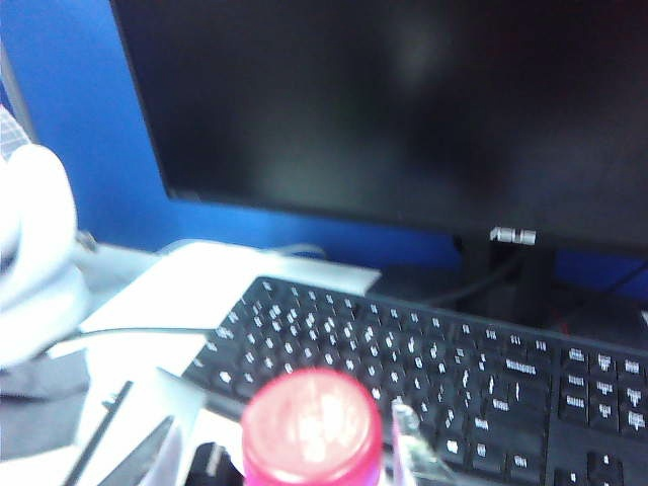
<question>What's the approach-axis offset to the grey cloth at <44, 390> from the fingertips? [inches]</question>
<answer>About 7.6 in</answer>
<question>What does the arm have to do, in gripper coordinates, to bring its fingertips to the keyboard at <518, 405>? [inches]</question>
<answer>5.6 in to the right, 7.7 in down, 6.5 in forward</answer>
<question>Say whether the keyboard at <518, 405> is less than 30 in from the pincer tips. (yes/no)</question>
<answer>Yes</answer>
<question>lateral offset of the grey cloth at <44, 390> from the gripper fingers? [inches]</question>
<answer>9.0 in to the left</answer>
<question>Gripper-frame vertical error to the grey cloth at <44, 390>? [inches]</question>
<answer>8.7 in down</answer>
